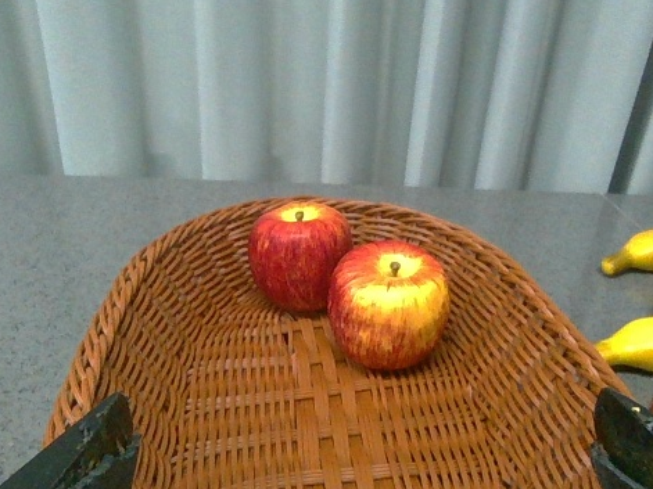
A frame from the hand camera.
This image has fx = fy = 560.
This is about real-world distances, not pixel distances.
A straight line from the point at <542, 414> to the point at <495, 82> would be 45.1 cm long.
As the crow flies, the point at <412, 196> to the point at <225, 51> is 25.8 cm.
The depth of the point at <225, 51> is 59.6 cm.
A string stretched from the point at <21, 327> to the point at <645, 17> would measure 64.6 cm.
